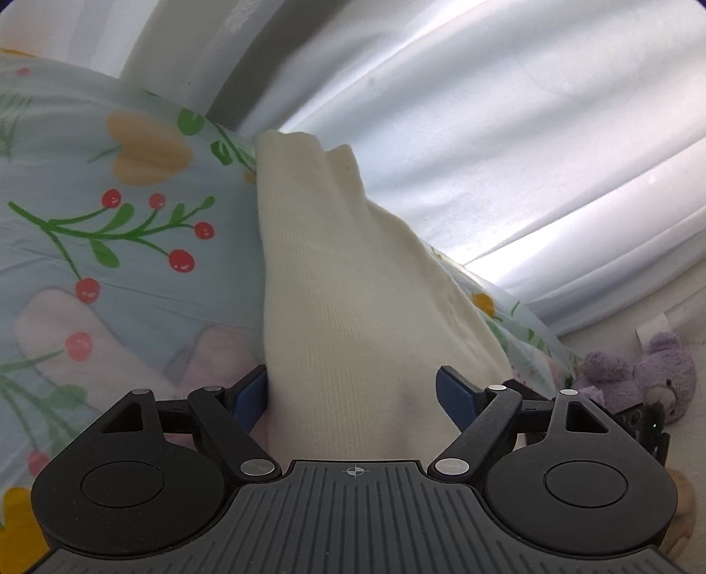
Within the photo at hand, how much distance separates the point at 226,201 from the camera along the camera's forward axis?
179mm

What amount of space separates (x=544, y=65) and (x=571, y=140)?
0.346 ft

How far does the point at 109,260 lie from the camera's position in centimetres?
12.1

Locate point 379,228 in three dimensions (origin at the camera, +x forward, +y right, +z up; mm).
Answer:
(217, 17, 42)

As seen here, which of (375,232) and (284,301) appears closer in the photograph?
(284,301)

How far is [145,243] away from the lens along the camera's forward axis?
0.138 m

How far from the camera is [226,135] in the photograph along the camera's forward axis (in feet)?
0.701

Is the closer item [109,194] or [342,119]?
[109,194]

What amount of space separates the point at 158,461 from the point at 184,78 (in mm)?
247

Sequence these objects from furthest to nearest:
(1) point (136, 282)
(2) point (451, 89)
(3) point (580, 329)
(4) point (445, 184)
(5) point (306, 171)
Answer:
(3) point (580, 329), (4) point (445, 184), (2) point (451, 89), (5) point (306, 171), (1) point (136, 282)

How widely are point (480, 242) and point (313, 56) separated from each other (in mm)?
328

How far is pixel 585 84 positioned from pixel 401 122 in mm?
187

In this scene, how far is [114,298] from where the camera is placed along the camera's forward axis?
0.116 meters

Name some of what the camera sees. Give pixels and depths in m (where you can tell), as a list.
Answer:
- purple plush bear (662, 379)
- cream ribbed knit garment (348, 282): 0.166 m
- white pleated curtain (507, 132): 0.270 m
- pale pink cloth (61, 331)

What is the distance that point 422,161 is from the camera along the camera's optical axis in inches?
12.14

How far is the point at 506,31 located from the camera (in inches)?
6.73

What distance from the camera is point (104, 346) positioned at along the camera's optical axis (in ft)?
0.344

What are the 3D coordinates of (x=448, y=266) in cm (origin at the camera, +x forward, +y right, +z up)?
(41.8, 12.4, 3.3)
